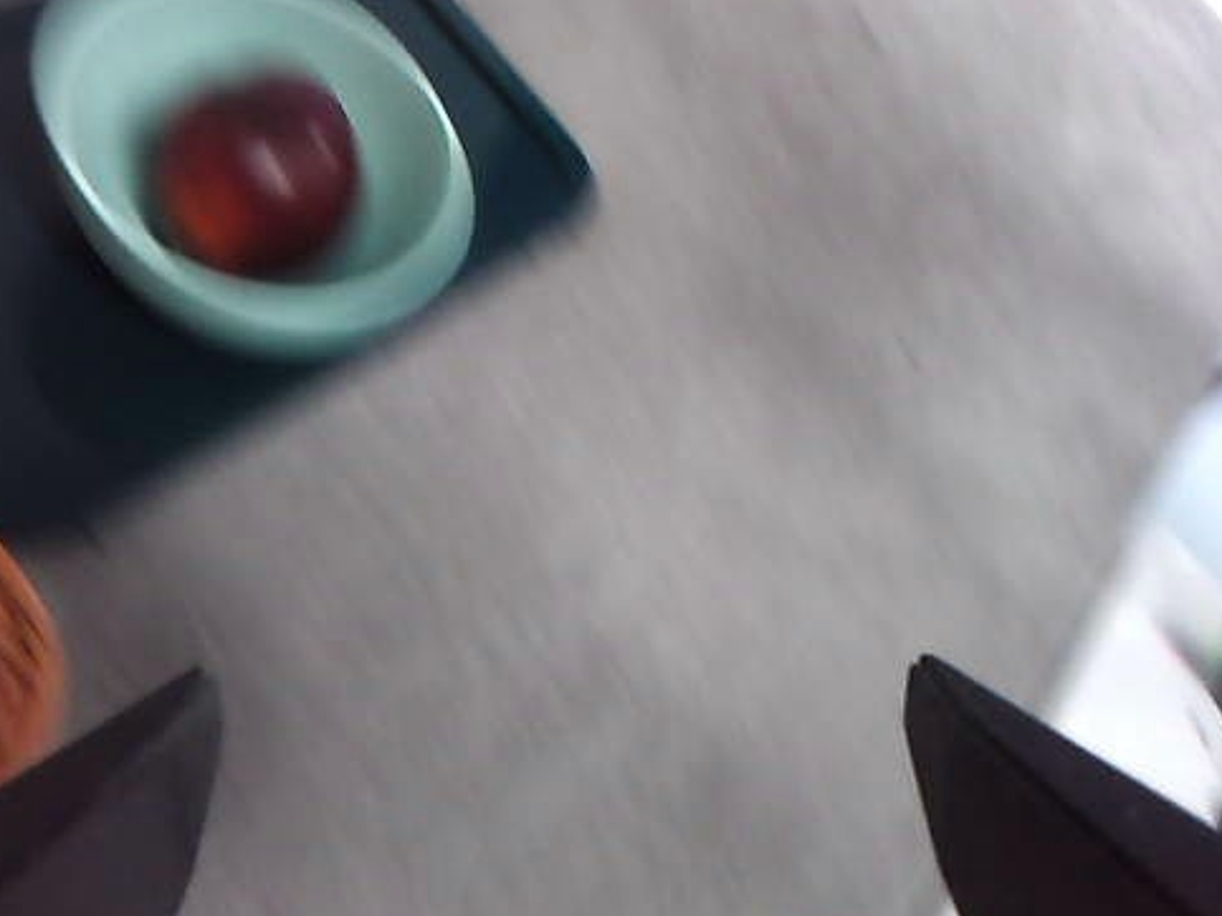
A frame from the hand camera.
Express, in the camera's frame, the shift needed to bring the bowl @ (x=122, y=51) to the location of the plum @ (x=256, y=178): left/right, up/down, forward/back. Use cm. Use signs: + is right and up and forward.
4.3, -4.0, -0.9

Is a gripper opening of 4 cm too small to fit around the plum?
Yes.

